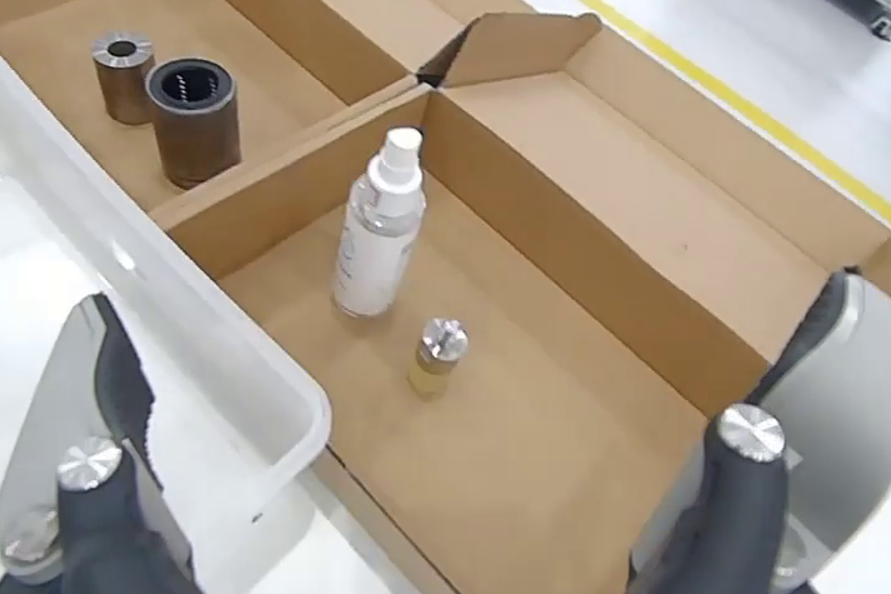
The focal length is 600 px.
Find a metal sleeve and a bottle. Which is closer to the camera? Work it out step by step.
Metal sleeve: pixel (123, 76), depth ≈ 38.0 cm
Bottle: pixel (379, 234), depth ≈ 30.9 cm
Depths: 30.9 < 38.0
Closer to the camera: bottle
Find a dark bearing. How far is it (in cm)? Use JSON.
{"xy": [193, 120], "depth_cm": 34.7}
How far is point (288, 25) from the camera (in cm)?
47.0
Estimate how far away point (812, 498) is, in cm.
8.5
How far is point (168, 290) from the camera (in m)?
0.288
